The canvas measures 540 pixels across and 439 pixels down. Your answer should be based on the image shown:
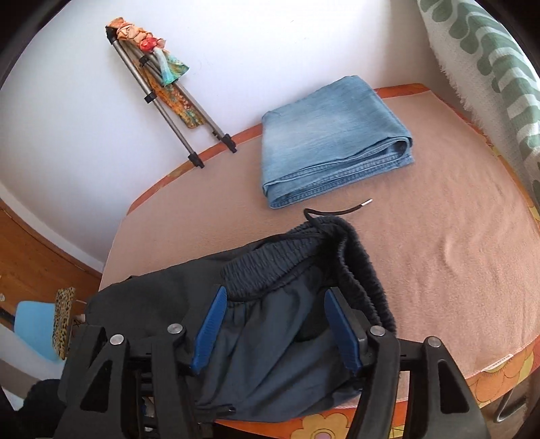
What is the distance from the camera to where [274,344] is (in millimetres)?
191

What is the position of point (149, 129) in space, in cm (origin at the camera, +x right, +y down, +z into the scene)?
(-38.4, -31.6, 50.9)

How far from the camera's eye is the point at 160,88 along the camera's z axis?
14.39 inches

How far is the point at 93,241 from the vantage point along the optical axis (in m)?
1.127

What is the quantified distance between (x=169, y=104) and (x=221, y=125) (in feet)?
0.549

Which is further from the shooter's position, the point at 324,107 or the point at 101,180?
the point at 101,180

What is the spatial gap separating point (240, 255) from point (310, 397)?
0.192 m

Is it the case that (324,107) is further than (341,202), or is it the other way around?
(324,107)

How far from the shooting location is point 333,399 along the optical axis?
15.5cm

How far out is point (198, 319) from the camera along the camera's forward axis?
3.27 inches

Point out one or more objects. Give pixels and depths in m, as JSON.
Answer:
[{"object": "blanket", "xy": [439, 236], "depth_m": 0.185}, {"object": "folded jeans", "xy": [331, 135], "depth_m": 0.305}]

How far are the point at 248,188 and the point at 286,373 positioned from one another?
0.311m

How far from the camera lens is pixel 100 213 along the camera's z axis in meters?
0.850

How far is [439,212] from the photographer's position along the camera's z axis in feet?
0.648

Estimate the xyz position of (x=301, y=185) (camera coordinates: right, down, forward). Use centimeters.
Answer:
(4.1, -6.5, 28.7)

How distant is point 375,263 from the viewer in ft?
0.695

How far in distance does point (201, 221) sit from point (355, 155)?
305mm
